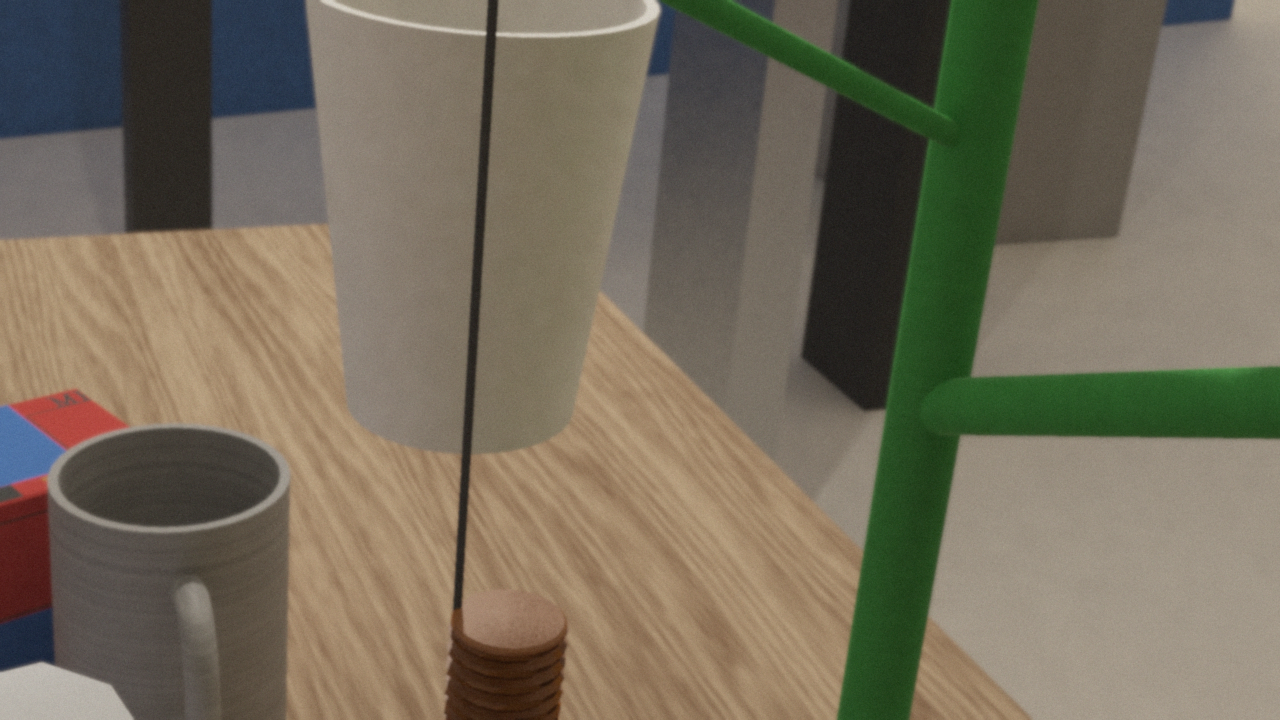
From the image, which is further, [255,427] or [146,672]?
[255,427]

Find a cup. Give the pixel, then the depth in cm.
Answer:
[425, 203], 42.3 cm

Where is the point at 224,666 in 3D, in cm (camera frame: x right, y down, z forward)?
(-12.5, 9.2, 54.4)

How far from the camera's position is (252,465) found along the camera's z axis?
57.7 cm

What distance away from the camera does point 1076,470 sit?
2356 millimetres

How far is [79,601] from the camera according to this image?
53.3 cm

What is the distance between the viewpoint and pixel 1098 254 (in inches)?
124.91

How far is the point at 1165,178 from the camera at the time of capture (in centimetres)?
365.2

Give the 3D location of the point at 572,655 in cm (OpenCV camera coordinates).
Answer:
(-2.5, 10.9, 66.5)

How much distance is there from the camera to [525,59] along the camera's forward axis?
0.407 m

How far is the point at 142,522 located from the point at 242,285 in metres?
0.392

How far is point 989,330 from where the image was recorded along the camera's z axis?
278.8cm

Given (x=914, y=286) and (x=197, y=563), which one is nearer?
(x=914, y=286)

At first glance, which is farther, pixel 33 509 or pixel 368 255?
pixel 33 509

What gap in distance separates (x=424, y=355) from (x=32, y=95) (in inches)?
117.59

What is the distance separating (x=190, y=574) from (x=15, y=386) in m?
0.344

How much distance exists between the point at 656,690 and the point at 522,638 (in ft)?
1.203

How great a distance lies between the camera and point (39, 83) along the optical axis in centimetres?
320.8
